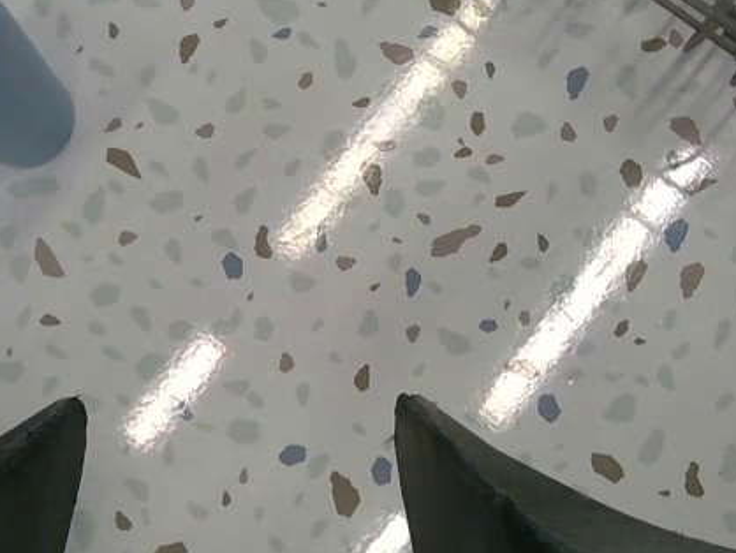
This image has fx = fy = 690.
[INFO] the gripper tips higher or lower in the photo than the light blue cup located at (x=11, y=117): lower
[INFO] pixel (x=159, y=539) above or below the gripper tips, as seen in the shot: below
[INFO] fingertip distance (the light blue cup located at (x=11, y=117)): 9.7 in
